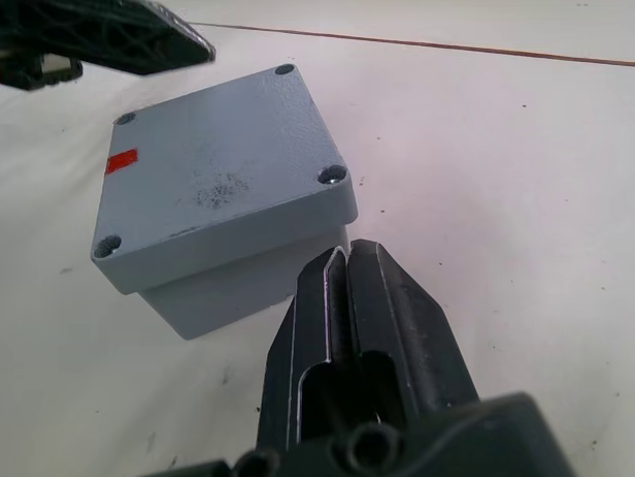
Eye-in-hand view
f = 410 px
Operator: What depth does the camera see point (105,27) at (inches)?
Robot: Roughly 5.3 in.
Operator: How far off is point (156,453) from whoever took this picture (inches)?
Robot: Roughly 4.5 in.
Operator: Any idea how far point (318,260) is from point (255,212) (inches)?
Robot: Roughly 0.8 in.
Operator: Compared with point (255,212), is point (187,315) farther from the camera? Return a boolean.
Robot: True
